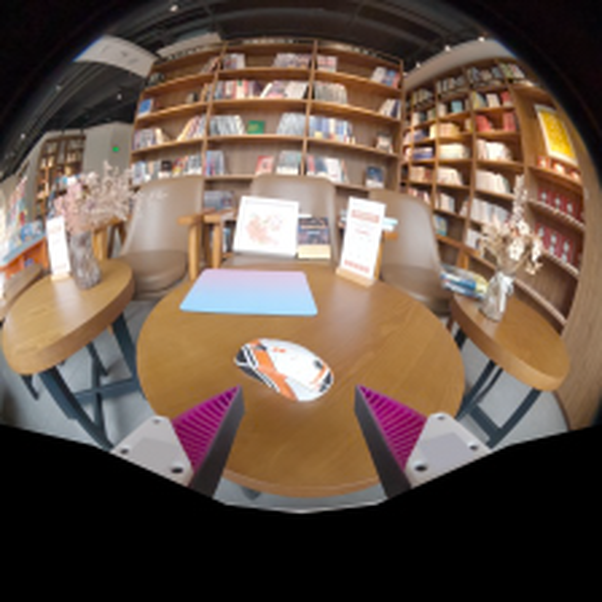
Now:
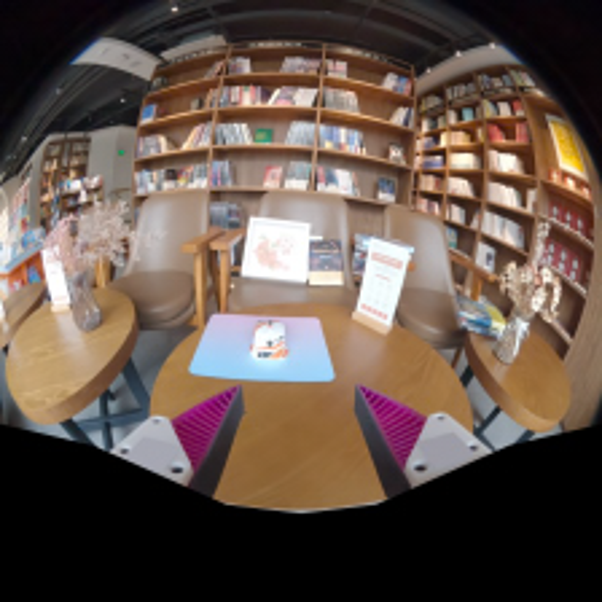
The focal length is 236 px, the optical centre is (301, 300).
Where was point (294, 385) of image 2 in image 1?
[278, 318]
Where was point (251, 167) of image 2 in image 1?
[243, 158]
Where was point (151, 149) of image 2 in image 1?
[148, 141]
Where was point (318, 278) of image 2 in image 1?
[306, 251]
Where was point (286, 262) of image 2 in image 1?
[275, 237]
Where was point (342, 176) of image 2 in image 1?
[332, 164]
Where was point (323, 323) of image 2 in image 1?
[308, 276]
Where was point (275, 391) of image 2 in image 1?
[260, 322]
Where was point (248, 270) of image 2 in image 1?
[240, 244]
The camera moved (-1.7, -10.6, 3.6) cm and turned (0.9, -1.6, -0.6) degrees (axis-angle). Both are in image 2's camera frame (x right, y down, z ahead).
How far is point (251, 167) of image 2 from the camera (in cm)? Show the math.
Same point in image 1: (243, 158)
Lens distortion: too large to triangulate
Estimated depth ≈ 188.5 cm
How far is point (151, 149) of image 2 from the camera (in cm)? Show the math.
Same point in image 1: (148, 141)
Lens distortion: too large to triangulate
Estimated depth ≈ 146.5 cm
